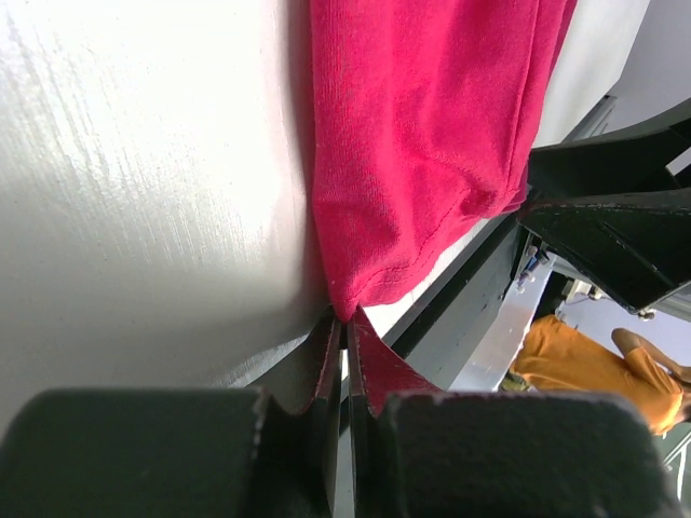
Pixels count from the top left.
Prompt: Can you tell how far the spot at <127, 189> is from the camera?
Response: Estimated at 69 mm.

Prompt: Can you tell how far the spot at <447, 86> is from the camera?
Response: Estimated at 135 mm.

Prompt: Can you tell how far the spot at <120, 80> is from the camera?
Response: Estimated at 61 mm.

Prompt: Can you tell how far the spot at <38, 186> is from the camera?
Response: Estimated at 58 mm.

